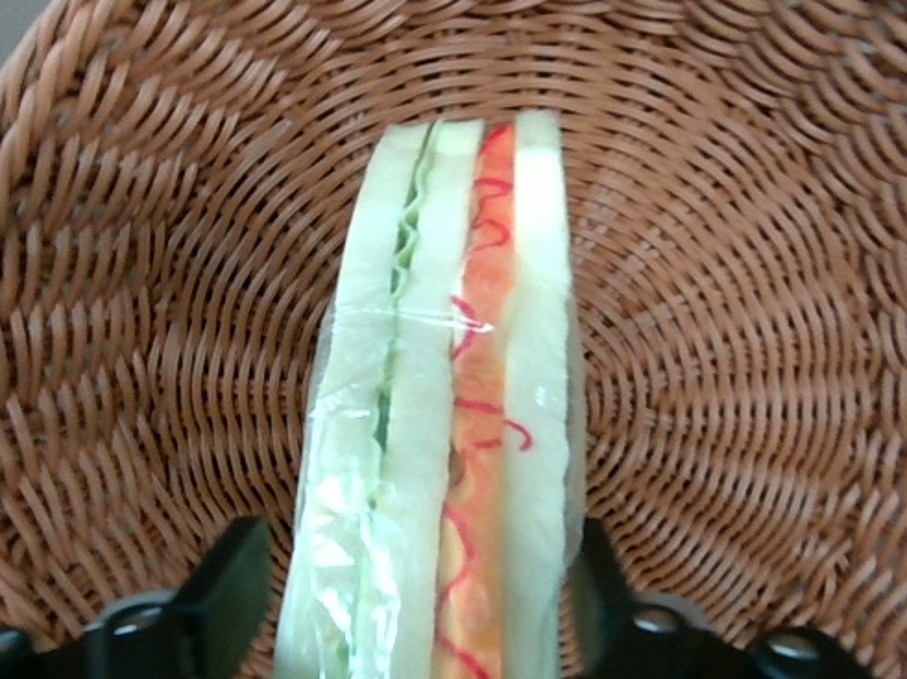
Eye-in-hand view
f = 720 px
Query: With pixel x increasing to the right, is the image centre's x minus the round reddish-brown wicker basket near <769, 233>'s x-coordinate positive or negative?
Result: negative
Query: Looking at a transparency of this image from the side where it reads correctly, is the round reddish-brown wicker basket near <769, 233> to the right or left?
Result: right
